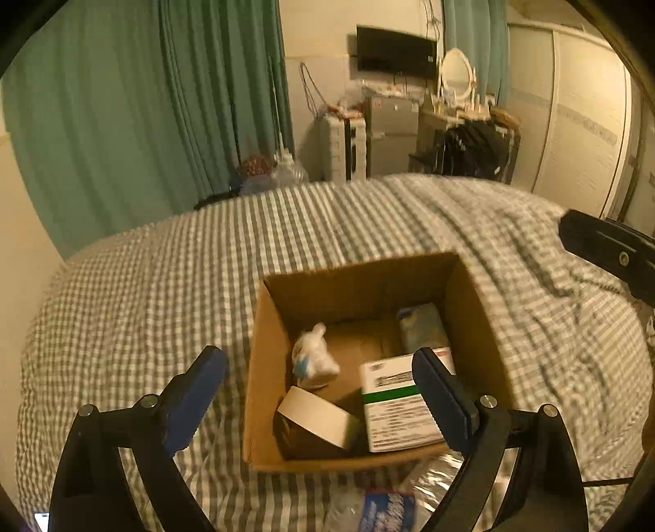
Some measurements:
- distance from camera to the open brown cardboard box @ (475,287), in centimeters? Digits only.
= 21.4
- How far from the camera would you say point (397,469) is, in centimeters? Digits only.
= 20.9
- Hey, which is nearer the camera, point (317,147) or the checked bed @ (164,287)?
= checked bed @ (164,287)
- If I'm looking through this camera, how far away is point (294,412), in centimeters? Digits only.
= 20.1
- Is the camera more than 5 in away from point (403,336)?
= yep
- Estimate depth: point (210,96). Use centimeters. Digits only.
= 154.2
